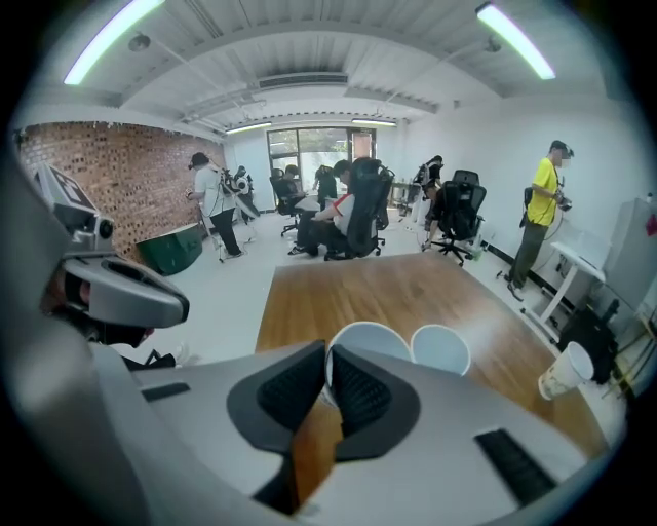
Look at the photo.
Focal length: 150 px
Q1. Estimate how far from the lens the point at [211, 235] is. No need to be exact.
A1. around 11 ft

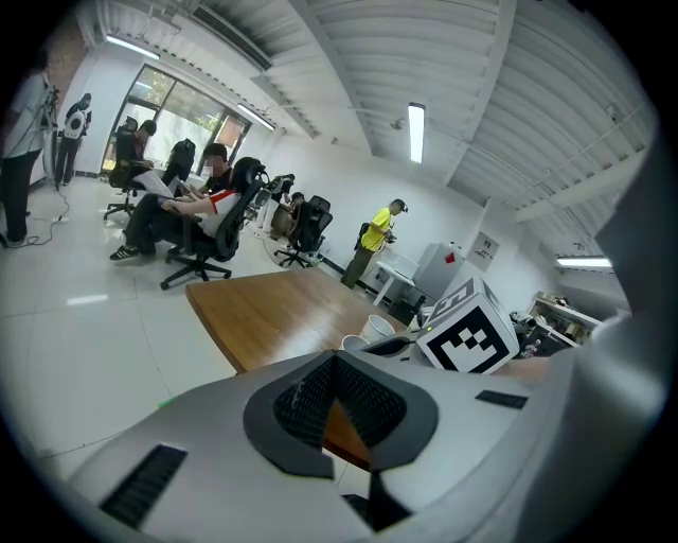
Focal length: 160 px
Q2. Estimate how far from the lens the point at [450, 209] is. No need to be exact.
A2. around 9 ft

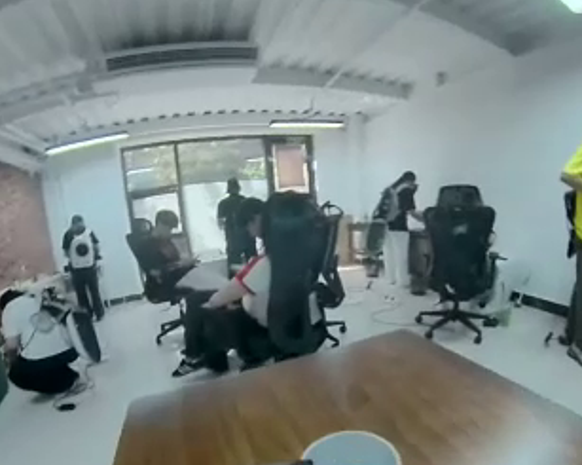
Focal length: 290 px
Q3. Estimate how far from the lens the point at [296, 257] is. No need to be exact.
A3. around 4 ft

